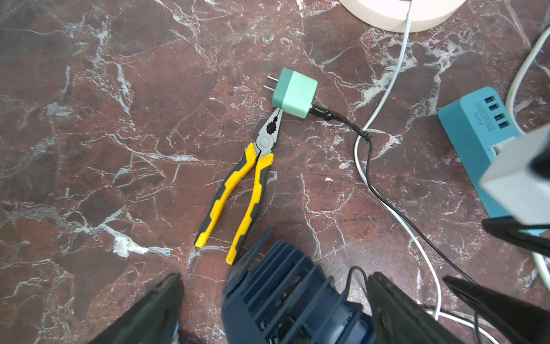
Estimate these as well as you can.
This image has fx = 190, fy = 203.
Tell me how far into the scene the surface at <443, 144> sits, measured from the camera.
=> Estimated at 9.8 in.
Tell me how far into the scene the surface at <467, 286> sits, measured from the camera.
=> Estimated at 5.5 in.
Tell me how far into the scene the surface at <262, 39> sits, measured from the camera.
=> Estimated at 10.4 in.
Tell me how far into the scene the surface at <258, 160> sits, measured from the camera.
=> Estimated at 8.8 in.
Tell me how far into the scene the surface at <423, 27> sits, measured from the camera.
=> Estimated at 10.5 in.
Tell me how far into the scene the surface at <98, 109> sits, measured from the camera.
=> Estimated at 9.6 in.
